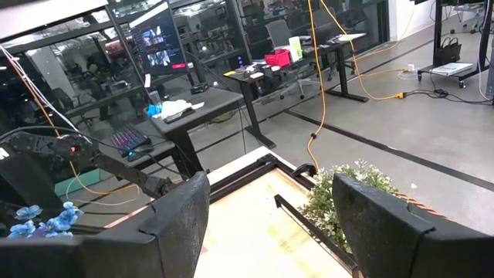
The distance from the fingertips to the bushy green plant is 36.3 cm.
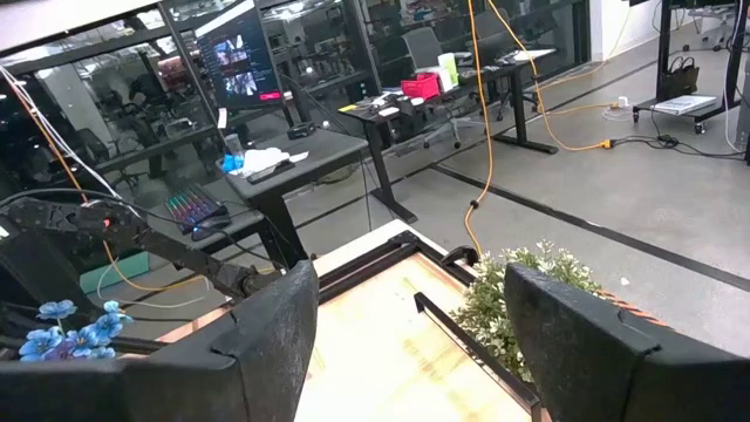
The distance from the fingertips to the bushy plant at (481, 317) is 36.9 cm.
